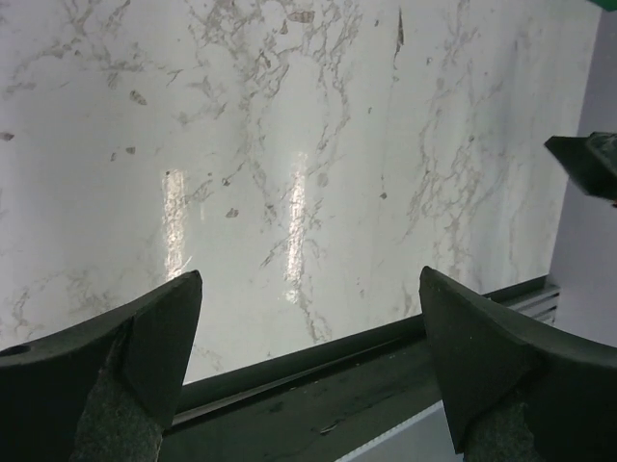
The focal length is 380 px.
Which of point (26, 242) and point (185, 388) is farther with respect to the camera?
point (185, 388)

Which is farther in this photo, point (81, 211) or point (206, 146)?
point (206, 146)

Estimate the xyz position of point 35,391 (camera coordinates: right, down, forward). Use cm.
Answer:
(-4.5, 2.6, 6.0)

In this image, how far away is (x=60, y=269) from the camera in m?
0.235

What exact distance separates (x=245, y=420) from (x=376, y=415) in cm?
19.6

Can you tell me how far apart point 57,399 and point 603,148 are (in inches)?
16.12

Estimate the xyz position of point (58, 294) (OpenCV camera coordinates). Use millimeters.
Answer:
(-162, 39, 237)

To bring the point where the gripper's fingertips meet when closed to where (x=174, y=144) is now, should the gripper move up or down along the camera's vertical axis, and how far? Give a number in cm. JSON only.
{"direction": "up", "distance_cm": 8.0}

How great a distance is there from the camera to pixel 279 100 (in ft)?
1.000

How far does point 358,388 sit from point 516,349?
393 mm

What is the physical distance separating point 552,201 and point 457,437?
27.67 inches

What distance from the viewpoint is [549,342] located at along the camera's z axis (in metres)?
0.077

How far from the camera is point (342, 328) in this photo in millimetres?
406

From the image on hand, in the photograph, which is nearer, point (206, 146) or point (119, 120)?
point (119, 120)

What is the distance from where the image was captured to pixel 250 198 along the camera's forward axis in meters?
0.306

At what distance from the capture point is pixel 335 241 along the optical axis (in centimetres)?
37.4

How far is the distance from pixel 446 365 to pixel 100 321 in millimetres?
101

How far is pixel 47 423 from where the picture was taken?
6.4 cm

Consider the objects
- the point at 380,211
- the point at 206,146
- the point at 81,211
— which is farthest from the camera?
the point at 380,211

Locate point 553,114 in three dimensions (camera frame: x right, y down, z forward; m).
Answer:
(0.395, -0.196, 0.616)

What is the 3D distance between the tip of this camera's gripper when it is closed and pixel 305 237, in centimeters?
20.1

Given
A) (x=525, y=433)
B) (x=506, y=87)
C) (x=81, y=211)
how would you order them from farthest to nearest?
(x=506, y=87) > (x=81, y=211) > (x=525, y=433)

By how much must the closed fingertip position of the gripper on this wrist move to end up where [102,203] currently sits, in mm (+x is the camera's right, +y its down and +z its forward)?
(-135, -37, 93)

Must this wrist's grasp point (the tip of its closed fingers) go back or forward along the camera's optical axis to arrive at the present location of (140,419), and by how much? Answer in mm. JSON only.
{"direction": "back", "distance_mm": 53}

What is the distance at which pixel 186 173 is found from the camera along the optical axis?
27.1cm

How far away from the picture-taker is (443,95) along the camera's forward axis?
0.431 metres

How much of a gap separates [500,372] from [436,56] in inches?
15.95
